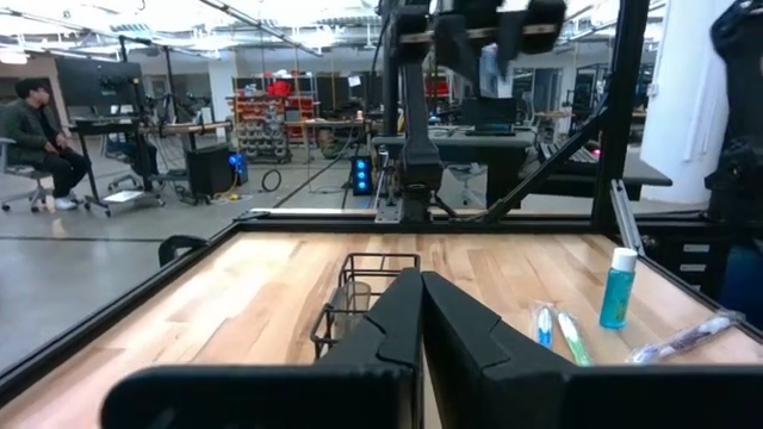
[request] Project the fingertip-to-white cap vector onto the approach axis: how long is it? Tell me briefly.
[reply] Approximately 29.2 cm.
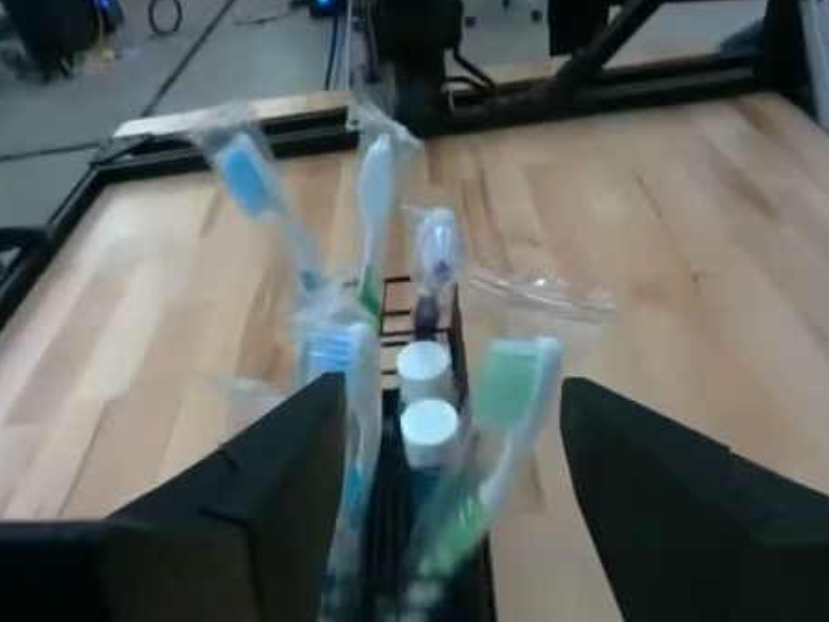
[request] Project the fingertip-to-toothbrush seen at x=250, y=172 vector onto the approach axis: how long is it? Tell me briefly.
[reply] Approximately 14.4 cm.
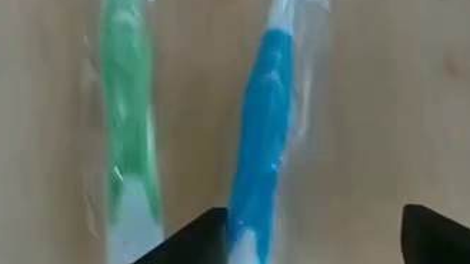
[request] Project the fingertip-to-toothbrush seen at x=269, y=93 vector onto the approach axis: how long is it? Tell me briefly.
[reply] Approximately 1.9 cm.
